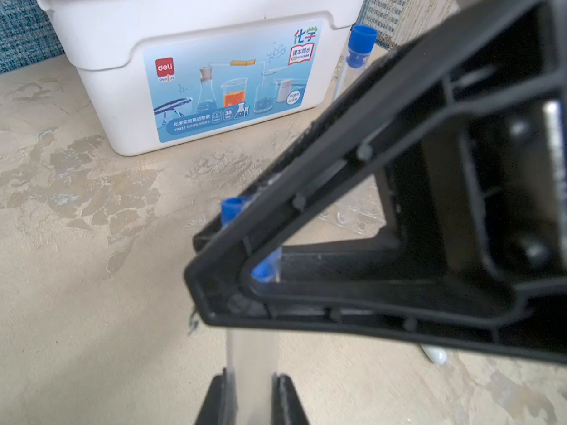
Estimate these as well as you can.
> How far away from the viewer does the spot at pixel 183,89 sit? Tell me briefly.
29 cm.
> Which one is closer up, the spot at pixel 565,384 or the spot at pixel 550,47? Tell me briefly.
Looks like the spot at pixel 550,47.
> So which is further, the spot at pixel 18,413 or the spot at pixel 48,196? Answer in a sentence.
It would be the spot at pixel 48,196.
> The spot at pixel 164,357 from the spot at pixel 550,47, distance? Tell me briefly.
Just about 25 cm.
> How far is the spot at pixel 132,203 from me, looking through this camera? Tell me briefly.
Approximately 29 cm.
